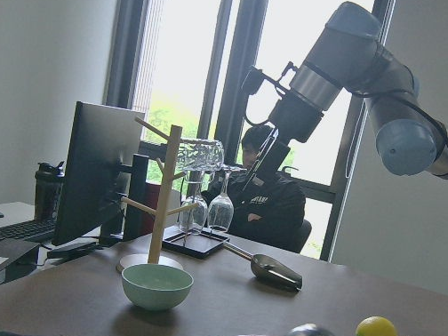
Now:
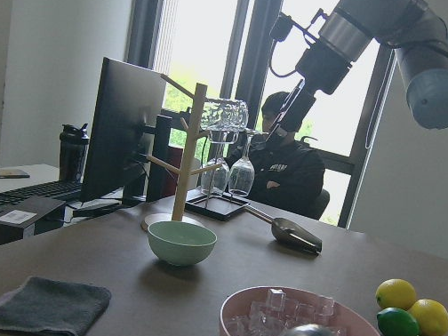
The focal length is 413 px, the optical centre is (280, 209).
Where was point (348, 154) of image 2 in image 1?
[328, 183]
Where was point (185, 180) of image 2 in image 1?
[161, 222]
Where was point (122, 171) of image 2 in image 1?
[97, 211]
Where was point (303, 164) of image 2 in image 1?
[283, 196]
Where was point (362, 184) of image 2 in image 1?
[343, 213]
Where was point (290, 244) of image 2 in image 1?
[269, 282]
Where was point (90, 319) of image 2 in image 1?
out of view
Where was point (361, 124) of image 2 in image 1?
[340, 153]
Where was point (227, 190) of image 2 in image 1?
[206, 226]
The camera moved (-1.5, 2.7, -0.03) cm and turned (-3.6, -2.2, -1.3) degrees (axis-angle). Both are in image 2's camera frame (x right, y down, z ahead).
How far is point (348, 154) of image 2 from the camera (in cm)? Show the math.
Match in image 1: (328, 183)
Lens distortion: small
Corrected for the turn = (328, 183) rotated by (3.6, 2.2, 1.3) degrees = (345, 158)
Parallax in y = 158 − 154 = 4 px, too small to triangulate
Depth ≈ 277.7 cm
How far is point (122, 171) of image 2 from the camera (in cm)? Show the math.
Match in image 1: (97, 211)
Lens distortion: small
Corrected for the turn = (97, 211) rotated by (3.6, 2.2, 1.3) degrees = (116, 181)
Parallax in y = 181 − 171 = 10 px
Pixels from centre = 181 − 209 = -28 px
Depth = (focal length × move down − pixels from centre × move ahead) / parallax = (413 × 2.7 − (-28) × (-0.03)) / 10 = (1115.1 − 0.84) / 10 = 1114.26 / 10 = 111.4 cm
